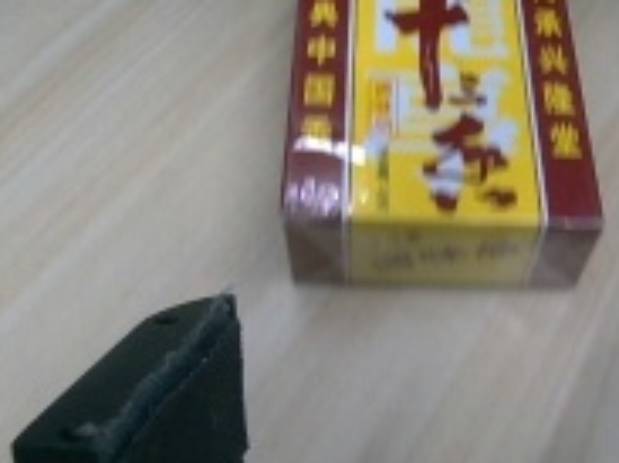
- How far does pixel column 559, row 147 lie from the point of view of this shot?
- 0.135 metres
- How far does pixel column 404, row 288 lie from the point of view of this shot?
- 0.150 metres
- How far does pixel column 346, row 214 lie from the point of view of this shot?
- 0.132 metres
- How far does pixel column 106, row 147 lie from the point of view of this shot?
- 0.176 metres
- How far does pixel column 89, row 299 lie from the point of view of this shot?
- 0.155 metres
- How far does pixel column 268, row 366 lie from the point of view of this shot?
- 0.143 metres
